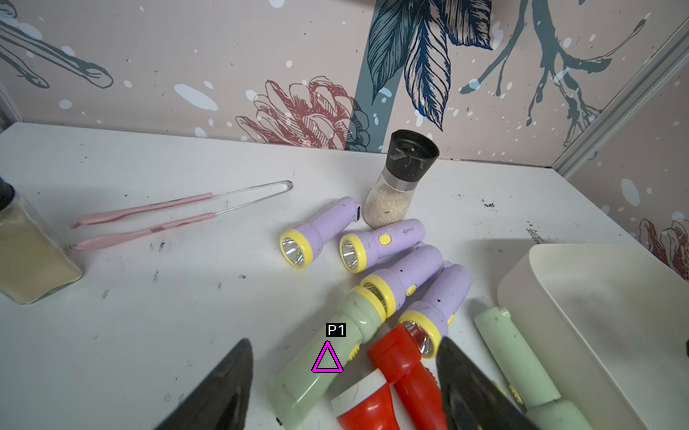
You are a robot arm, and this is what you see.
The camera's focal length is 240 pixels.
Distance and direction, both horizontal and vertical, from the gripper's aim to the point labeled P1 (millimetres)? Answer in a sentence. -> To line the gripper up with the point labeled P1, it should move 13 mm to the left and 108 mm down.
